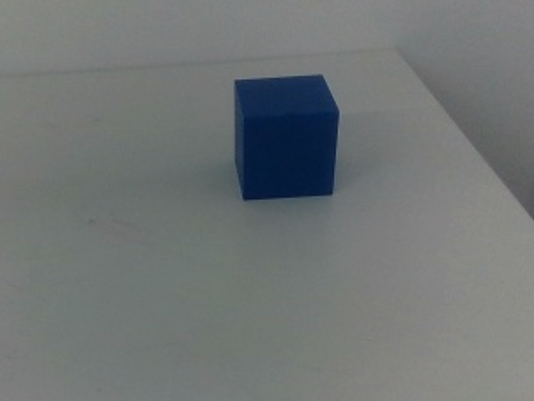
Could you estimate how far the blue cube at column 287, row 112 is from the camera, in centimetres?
Approximately 42.2 cm.
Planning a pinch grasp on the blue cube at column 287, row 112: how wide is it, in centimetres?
My estimate is 5.4 cm.
